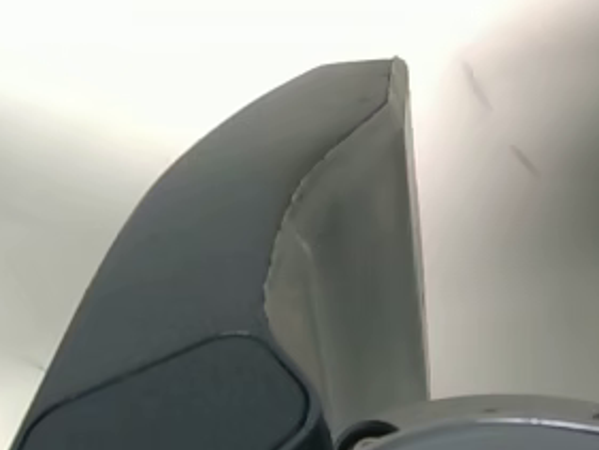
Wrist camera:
Query: Depth to pixel (x=133, y=97), please.
(A) 43.4 centimeters (B) 29.7 centimeters (C) 63.5 centimeters
Result: (B)
Query: From the camera's point of view, is pixel (x=529, y=444) or pixel (x=56, y=229) farther away?
(A) pixel (x=529, y=444) (B) pixel (x=56, y=229)
Result: (B)
Query: which is nearer, pixel (x=28, y=256) or pixel (x=565, y=35)
(A) pixel (x=565, y=35) (B) pixel (x=28, y=256)
Result: (A)
Query: Is pixel (x=267, y=73) nearer the camera than pixel (x=107, y=331) is?
(A) Yes (B) No
Result: (B)
Query: Any idea how far pixel (x=529, y=444) is from pixel (x=107, y=331)?
(A) 2.2 centimeters (B) 4.1 centimeters (C) 13.9 centimeters (D) 7.5 centimeters
Result: (B)
Query: Quick check: how far is pixel (x=133, y=97) from pixel (x=28, y=256)?
(A) 14.5 centimeters (B) 9.1 centimeters (C) 37.3 centimeters (D) 23.3 centimeters
Result: (B)
